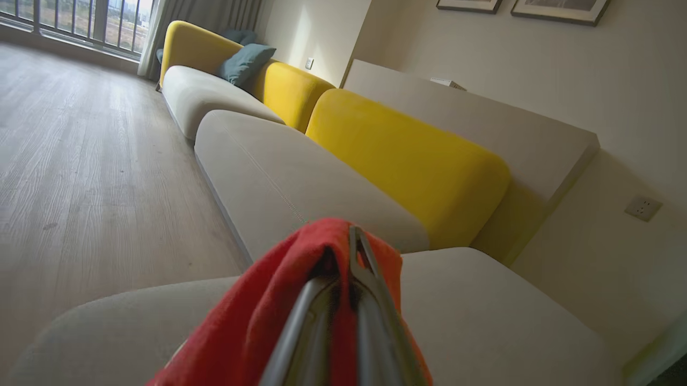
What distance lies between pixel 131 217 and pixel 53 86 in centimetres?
152.1

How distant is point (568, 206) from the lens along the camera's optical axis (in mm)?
1109

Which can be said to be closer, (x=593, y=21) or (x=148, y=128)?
(x=593, y=21)

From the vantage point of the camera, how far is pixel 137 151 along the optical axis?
4.243 feet

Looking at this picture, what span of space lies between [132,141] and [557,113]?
6.876 ft

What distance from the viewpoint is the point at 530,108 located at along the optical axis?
4.213 ft

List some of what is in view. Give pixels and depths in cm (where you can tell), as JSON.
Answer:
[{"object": "grey seat", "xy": [483, 316], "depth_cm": 49.0}, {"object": "red garment", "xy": [253, 305]}]

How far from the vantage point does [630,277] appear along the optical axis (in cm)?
94.7

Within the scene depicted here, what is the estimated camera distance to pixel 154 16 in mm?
2482

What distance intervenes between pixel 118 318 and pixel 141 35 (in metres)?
3.484

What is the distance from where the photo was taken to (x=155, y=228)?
896mm

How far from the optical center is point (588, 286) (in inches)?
40.97

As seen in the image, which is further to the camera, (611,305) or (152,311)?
(611,305)

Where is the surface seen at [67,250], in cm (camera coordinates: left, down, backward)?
(74.7, 16.3, -69.3)

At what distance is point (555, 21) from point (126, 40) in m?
3.574

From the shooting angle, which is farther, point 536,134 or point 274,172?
point 536,134

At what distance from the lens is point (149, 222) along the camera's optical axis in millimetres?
909

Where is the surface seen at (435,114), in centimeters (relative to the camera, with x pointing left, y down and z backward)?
(-46.3, -37.9, -131.5)
